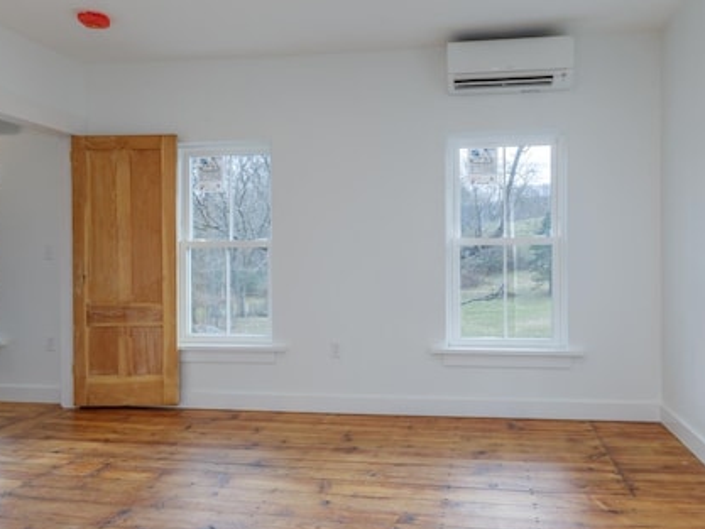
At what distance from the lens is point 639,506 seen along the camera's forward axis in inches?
98.3

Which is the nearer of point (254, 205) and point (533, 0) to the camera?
point (533, 0)

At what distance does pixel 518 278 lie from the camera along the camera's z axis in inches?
157

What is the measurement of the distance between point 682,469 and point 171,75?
14.0 feet

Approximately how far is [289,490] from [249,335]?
5.82 feet

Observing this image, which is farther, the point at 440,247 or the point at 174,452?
the point at 440,247

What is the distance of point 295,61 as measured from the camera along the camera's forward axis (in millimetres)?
4234

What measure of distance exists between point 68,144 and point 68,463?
94.7 inches

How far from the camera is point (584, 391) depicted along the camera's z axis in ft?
12.7

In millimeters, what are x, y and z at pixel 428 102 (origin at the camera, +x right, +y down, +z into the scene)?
(544, -1149, 4020)

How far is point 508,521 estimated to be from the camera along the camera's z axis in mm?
2402

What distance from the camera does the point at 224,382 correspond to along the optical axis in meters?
4.38

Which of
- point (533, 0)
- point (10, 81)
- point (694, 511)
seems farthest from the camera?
point (10, 81)

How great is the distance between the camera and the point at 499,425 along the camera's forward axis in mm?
3795

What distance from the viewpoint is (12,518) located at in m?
2.59

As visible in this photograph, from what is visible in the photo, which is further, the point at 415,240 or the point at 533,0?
the point at 415,240

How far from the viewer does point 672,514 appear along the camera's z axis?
2.41 m

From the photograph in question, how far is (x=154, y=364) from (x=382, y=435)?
1.84 metres

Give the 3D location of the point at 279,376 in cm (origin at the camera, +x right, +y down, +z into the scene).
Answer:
(-54, 84, 430)

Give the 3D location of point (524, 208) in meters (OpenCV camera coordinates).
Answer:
(1.23, -0.39, 3.98)

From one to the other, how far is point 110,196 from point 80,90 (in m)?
0.88

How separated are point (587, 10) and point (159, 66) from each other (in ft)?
10.1

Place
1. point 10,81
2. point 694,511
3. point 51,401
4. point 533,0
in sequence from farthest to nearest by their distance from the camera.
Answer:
1. point 51,401
2. point 10,81
3. point 533,0
4. point 694,511
